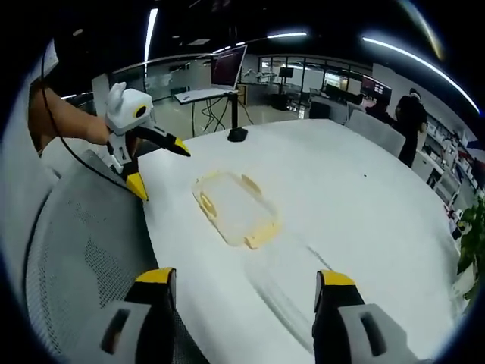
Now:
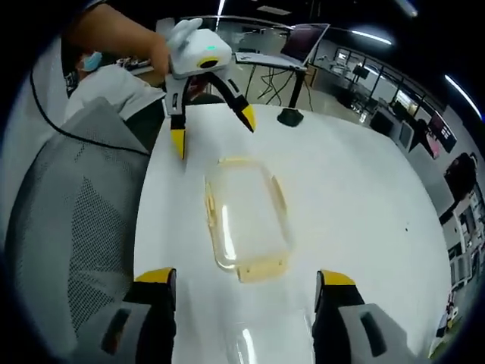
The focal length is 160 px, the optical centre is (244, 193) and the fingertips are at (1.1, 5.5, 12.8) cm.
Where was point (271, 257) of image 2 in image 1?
[265, 223]
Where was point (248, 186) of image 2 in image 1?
[226, 188]
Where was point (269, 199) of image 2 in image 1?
[245, 191]
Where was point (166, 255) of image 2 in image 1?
[185, 252]
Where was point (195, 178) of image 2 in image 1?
[184, 197]
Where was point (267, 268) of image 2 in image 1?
[267, 230]
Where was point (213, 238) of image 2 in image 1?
[216, 226]
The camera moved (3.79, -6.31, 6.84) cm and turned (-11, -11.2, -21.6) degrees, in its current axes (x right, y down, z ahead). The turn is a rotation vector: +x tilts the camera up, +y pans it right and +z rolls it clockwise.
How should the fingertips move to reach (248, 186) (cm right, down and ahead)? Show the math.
Match in image 1: (226, 188)
Lens distortion: small
Without the rotation = (226, 188) rotated by (11, 11.2, 21.6) degrees = (266, 157)
Shift in y = 157 - 186 = -29 px
Pixels from centre = 157 - 193 = -36 px
Depth = (focal length * move down - pixels from centre * move ahead) / shift = (160 * (-6.31) - (-36) * 6.84) / (-29) = (-1009.6 - (-246.24)) / (-29) = -763.36 / (-29) = 26.3 cm
Right of the camera = (x - centre x) * depth / focal length = (248 - 244) * 26.3 / 160 = 0.7 cm
Down from the camera = (y - centre y) * depth / focal length = (186 - 193) * 26.3 / 160 = -1.2 cm
From the fingertips = (right, down, depth) - fingertips = (0.7, -1.2, 26.3) - (1.1, 5.5, 12.8) = (-0.4, -6.7, 13.5) cm
Would closing now pinch that exact spot? no
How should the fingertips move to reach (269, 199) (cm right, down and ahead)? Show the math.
Match in image 1: (245, 191)
Lens distortion: small
Without the rotation = (245, 191) rotated by (11, 11.2, 21.6) degrees = (283, 167)
Shift in y = 167 - 199 = -32 px
Pixels from centre = 167 - 193 = -26 px
Depth = (focal length * move down - pixels from centre * move ahead) / shift = (160 * (-6.31) - (-26) * 6.84) / (-32) = (-1009.6 - (-177.84)) / (-32) = -831.76 / (-32) = 26.0 cm
Right of the camera = (x - centre x) * depth / focal length = (269 - 244) * 26.0 / 160 = 4.1 cm
Down from the camera = (y - centre y) * depth / focal length = (199 - 193) * 26.0 / 160 = 1.0 cm
From the fingertips = (right, down, depth) - fingertips = (4.1, 1.0, 26.0) - (1.1, 5.5, 12.8) = (3.0, -4.5, 13.2) cm
Would closing now pinch that exact spot? no
